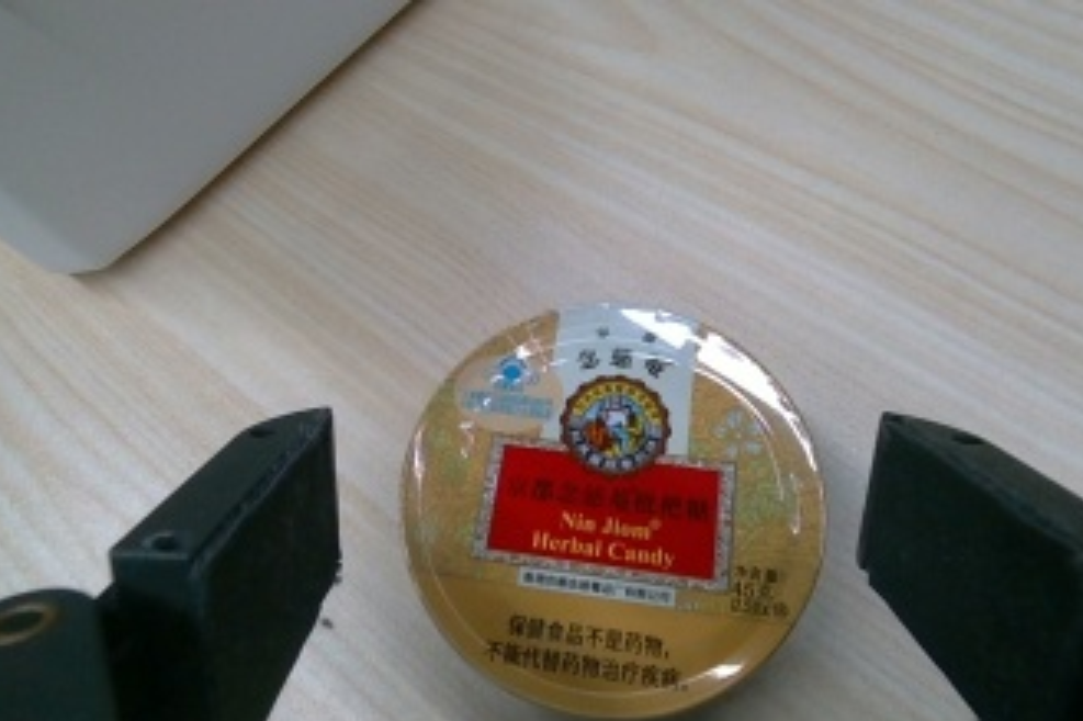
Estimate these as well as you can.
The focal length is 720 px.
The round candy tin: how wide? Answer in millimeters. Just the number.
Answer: 68
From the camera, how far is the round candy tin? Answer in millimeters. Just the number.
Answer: 117
